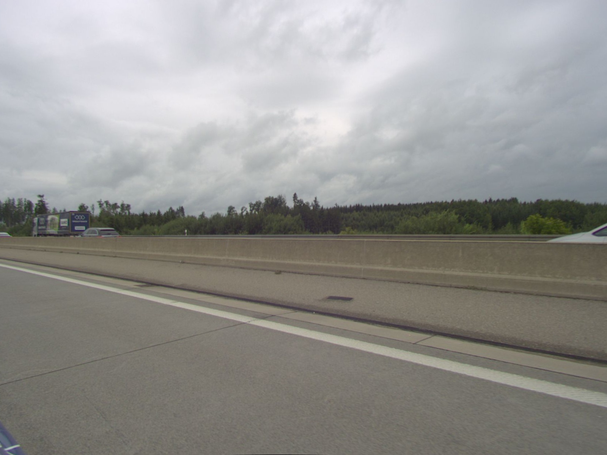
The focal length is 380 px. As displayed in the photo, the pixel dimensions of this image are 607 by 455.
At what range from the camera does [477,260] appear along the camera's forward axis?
24.1ft

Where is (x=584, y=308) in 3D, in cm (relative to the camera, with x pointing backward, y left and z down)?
(-580, -410, 115)

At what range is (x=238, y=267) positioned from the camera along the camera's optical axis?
37.7 feet

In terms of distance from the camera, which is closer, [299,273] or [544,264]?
[544,264]

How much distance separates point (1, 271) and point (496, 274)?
17.7 m

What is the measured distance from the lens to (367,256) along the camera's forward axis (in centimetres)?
876

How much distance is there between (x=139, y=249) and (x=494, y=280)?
13.5 m

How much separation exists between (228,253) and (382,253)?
5.31 metres

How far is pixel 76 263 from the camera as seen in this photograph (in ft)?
53.9

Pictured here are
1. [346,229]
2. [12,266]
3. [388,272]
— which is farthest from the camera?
[346,229]

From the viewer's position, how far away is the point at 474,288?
23.8ft

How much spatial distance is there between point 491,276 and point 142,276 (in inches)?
387

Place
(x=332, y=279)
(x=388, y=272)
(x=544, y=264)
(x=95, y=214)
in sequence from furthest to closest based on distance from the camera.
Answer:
(x=95, y=214), (x=332, y=279), (x=388, y=272), (x=544, y=264)

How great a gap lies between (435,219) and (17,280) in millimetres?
45372

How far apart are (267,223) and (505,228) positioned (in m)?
38.1

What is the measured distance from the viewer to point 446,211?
48893 mm

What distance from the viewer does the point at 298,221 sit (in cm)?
6570

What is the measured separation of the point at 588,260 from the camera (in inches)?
249

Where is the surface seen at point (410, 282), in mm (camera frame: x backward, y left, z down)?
(-8022, -2216, 1111)

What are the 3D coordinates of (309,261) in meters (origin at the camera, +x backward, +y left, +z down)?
(-9.84, -0.14, 0.84)

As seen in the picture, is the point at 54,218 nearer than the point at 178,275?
No

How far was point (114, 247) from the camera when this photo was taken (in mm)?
17185

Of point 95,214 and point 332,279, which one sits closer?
point 332,279
